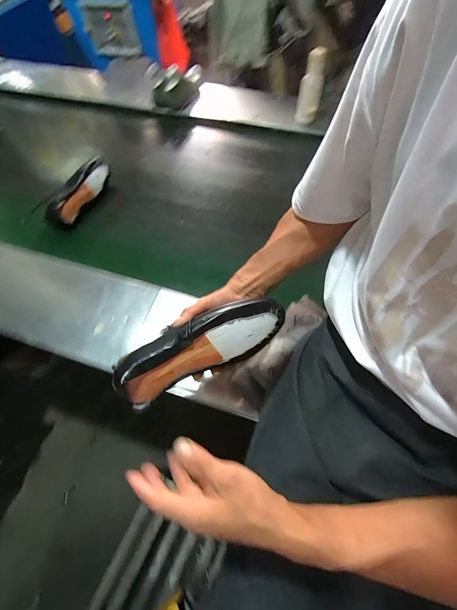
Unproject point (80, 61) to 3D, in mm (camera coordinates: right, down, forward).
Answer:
(-1017, -1676, 1914)

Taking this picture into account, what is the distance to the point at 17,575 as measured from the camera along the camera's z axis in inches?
40.08

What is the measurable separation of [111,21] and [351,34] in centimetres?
159.9

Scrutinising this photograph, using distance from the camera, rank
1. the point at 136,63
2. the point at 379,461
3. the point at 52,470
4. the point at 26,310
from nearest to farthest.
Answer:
the point at 379,461 < the point at 26,310 < the point at 52,470 < the point at 136,63

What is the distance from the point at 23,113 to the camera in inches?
45.21

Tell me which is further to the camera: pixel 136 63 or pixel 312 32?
pixel 136 63

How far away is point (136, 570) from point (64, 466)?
0.59 metres

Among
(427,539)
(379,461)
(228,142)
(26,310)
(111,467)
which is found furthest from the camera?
(111,467)

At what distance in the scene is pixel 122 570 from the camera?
2.691 ft

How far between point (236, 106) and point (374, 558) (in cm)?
132.6

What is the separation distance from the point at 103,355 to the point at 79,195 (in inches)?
20.71

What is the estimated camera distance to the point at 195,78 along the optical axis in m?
1.17

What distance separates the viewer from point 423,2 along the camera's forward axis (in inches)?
6.92

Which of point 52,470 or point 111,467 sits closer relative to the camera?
point 52,470

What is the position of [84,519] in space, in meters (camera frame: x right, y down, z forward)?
(-0.619, 0.922, 1.198)

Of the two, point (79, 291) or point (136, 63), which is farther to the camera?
point (136, 63)

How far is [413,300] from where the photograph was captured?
0.27m

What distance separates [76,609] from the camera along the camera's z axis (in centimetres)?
105.1

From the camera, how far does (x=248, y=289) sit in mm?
470

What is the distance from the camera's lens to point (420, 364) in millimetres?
300

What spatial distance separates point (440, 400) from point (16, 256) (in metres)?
1.00

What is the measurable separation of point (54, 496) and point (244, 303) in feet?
4.37

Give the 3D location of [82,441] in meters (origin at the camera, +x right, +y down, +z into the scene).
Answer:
(-0.674, 0.628, 1.281)
